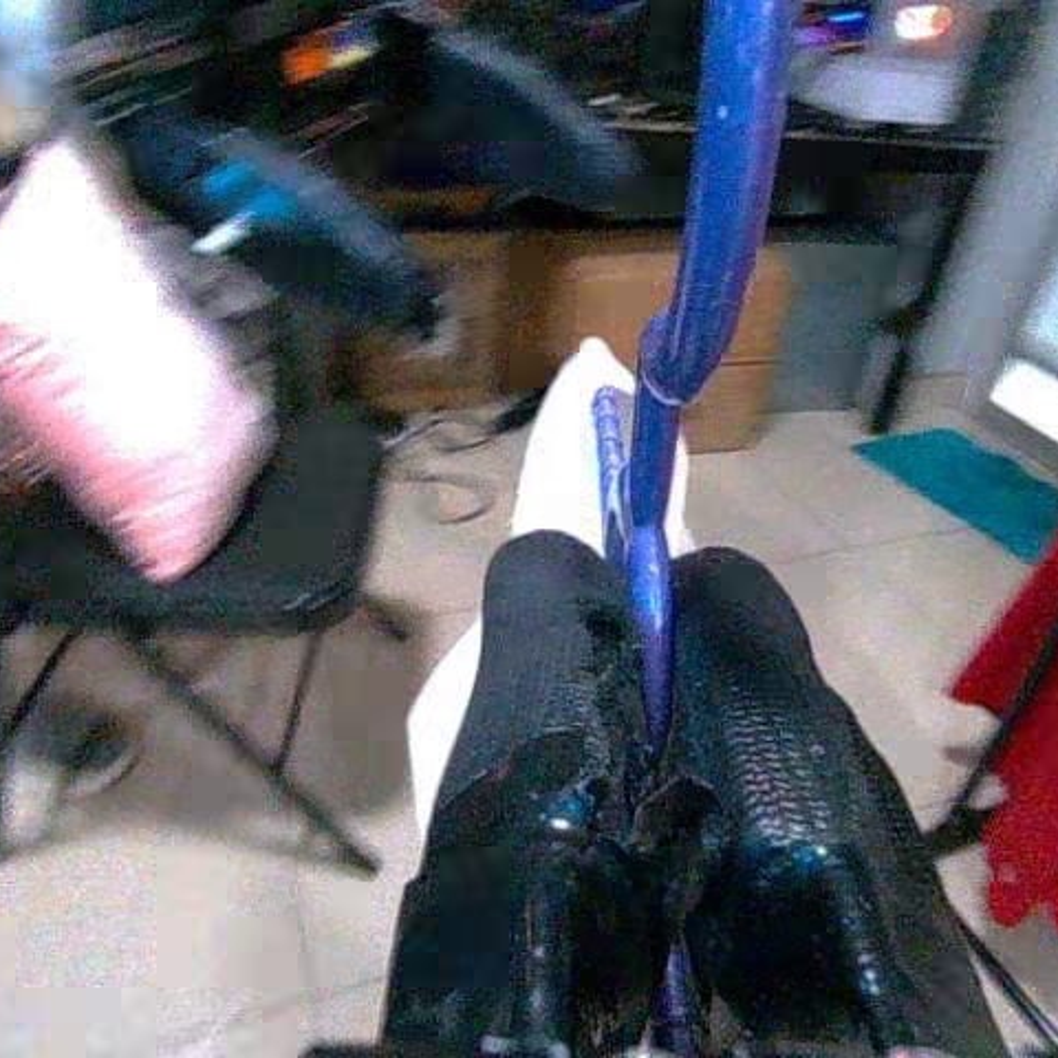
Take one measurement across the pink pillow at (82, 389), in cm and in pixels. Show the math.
Physical size ≈ 18.5 cm
Edge pixels: (29, 438), (176, 304)
Size in the image = sqrt((176 - 29)^2 + (438 - 304)^2) = 199 px
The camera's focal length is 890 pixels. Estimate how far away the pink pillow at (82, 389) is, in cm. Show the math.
Depth = focal length * physical size / size in the image = 890 * 18.5 / 199 = 82.7 cm
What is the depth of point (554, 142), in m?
0.203
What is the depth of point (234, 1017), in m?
0.882
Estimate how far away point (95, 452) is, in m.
0.814
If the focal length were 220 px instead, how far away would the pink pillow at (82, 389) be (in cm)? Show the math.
Depth = focal length * physical size / size in the image = 220 * 18.5 / 199 = 20.5 cm
